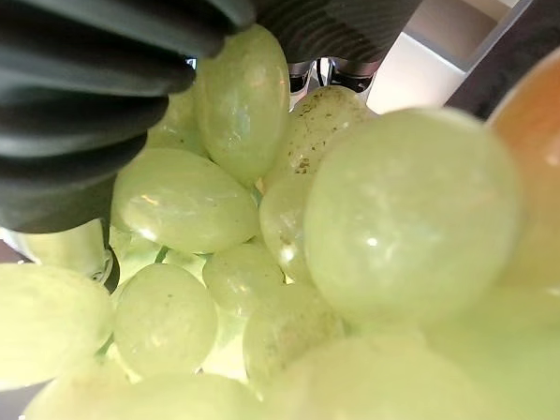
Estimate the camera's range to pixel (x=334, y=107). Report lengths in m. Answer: Close to 0.082 m.
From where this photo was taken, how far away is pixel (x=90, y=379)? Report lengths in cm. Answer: It's about 5.7 cm away.
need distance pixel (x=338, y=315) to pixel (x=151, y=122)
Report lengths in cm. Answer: Approximately 5.2 cm.
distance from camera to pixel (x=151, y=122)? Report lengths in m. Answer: Maybe 0.050 m.
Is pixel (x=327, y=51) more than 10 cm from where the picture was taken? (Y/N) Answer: N.
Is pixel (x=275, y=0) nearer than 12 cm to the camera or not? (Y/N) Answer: Y.
